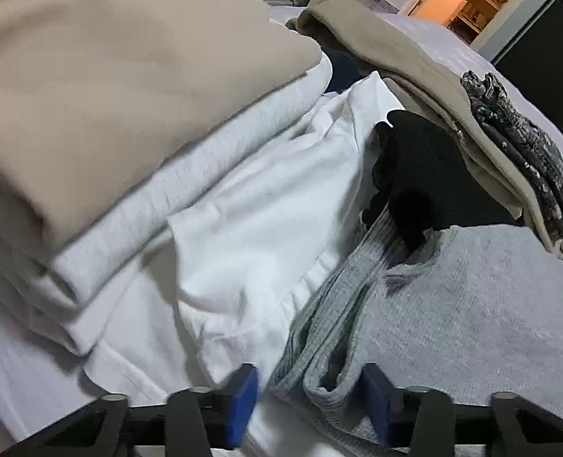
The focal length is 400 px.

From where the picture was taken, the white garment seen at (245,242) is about 182 mm away.
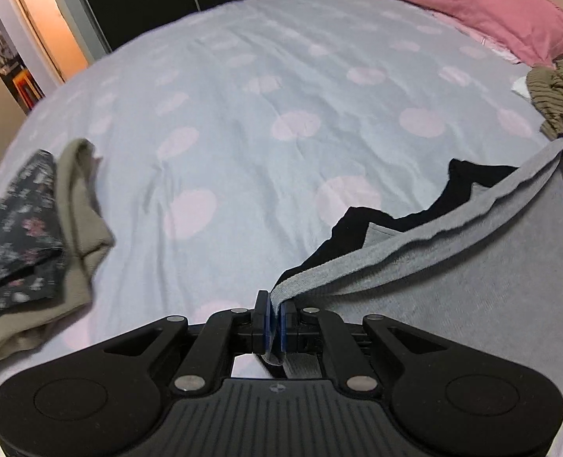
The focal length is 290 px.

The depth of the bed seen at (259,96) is 442 mm.
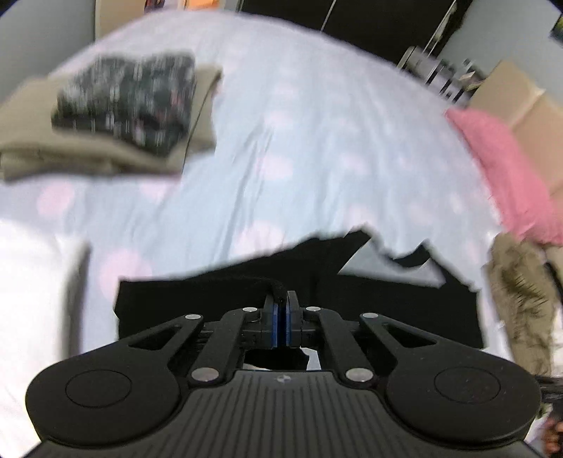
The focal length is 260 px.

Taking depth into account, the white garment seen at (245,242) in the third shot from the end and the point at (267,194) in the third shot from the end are 28 mm apart.
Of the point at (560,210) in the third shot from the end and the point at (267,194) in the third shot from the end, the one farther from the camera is the point at (560,210) in the third shot from the end.
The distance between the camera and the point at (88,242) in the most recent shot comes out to 271 mm.
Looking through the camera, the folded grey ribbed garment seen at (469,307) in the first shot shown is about 170 mm away.
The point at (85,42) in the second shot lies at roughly 1425 mm from the camera.
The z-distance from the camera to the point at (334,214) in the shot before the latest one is 288 mm.
